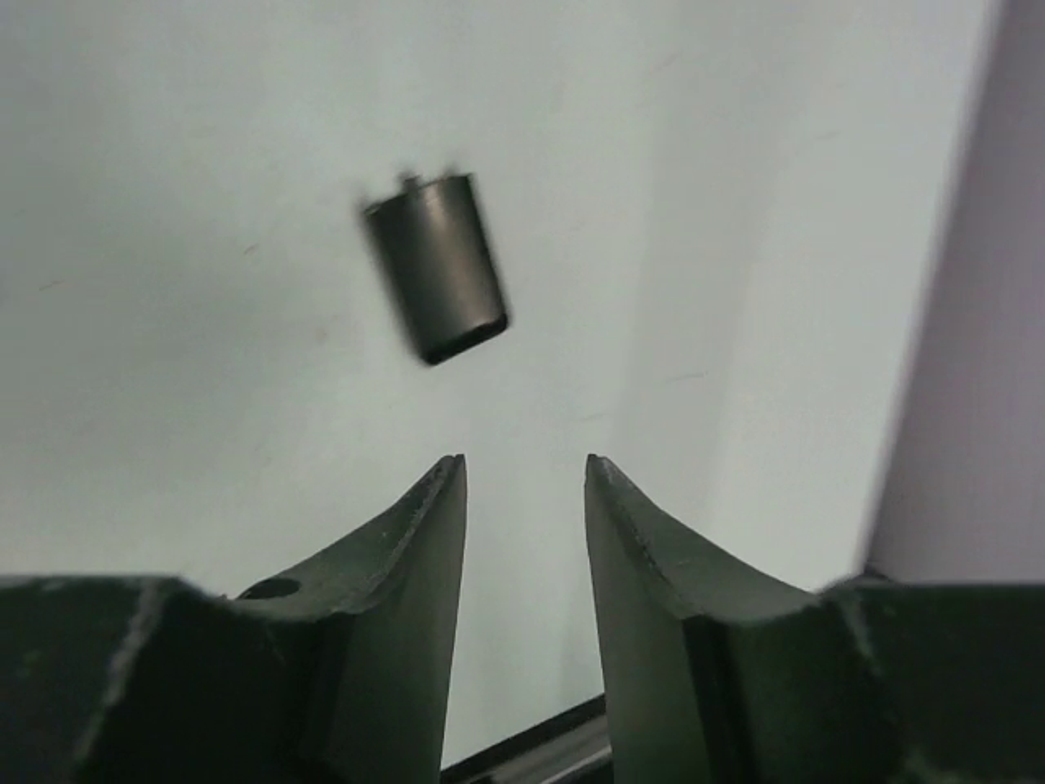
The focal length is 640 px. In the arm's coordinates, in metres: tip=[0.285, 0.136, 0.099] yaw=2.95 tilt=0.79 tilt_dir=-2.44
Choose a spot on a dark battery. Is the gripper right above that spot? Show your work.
Dark battery: at (430, 237)
Going straight down, the gripper lands at: (385, 379)
Gap right in the picture ≈ 0.014 m
Gap up in the picture ≈ 0.049 m
Picture right, in the arm's axes = (cos(yaw), sin(yaw)) = (cos(2.95), sin(2.95)) = (-0.982, 0.190)
Picture up, in the arm's axes = (-sin(yaw), cos(yaw)) = (-0.190, -0.982)
Move = gap right * picture right + gap up * picture up = 0.014 * (-0.982, 0.190) + 0.049 * (-0.190, -0.982) = (-0.023, -0.045) m
Target = tip + move = (0.285, 0.136) + (-0.023, -0.045) = (0.262, 0.091) m
Length of the move = sqrt((-0.023)^2 + (-0.045)^2) = 0.051 m
Lined up (within 0.02 m)? 0.051 >= 0.02, so no
